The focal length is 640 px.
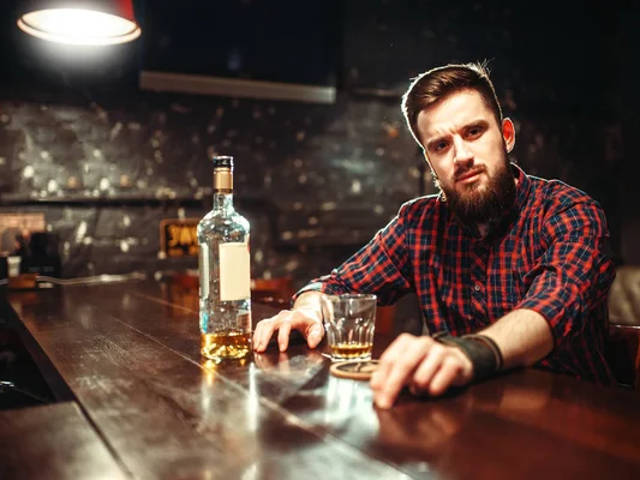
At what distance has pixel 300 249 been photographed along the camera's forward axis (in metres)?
3.83

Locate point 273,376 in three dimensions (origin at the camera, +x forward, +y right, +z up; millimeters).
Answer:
(1031, -75, -219)

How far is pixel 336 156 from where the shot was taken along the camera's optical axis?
3913mm

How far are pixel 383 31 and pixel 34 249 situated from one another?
2.42 metres

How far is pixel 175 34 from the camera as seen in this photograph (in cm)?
345

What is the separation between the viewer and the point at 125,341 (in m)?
1.38

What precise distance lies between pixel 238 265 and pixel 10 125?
2.52 meters

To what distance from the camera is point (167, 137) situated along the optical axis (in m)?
3.48

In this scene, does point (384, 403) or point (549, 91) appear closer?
point (384, 403)

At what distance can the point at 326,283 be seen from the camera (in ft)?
5.65

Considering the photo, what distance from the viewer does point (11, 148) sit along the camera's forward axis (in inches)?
124

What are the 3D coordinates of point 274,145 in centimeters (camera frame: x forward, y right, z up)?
(374, -27, 55)

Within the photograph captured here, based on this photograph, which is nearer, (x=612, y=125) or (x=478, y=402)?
(x=478, y=402)

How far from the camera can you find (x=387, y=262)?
1875mm

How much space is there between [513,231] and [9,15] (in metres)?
2.69

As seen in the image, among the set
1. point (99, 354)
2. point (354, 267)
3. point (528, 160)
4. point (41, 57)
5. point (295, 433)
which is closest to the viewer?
point (295, 433)

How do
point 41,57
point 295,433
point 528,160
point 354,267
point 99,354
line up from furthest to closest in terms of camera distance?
point 528,160 → point 41,57 → point 354,267 → point 99,354 → point 295,433

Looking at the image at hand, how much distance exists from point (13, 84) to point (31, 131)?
236 mm

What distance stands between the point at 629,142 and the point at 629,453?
4755 millimetres

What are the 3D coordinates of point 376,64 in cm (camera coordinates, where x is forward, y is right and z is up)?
(402, 35, 110)

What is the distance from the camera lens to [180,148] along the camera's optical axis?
3512 mm

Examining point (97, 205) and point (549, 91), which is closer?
point (97, 205)

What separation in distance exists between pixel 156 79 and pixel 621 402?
305 cm
